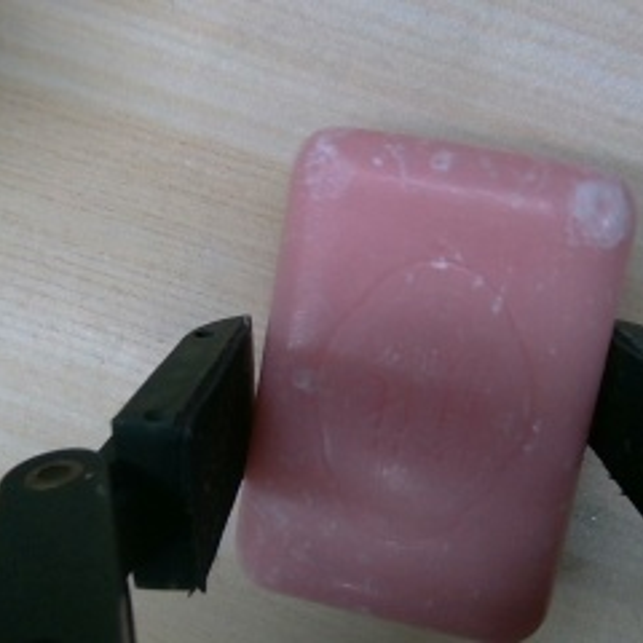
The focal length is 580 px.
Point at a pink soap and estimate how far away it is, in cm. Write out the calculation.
Position in the image: (456, 245)
Edge pixels: (266, 346), (588, 415)
Span in pixels = √((588 − 266)² + (415 − 346)²) = 329 px
Actual span ≈ 4.5 cm
Depth = focal length × actual span / span in pixels = 580 × 4.5 / 329 = 7.9 cm
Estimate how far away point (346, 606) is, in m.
0.084
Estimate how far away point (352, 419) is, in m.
0.080
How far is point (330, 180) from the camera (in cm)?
7.7
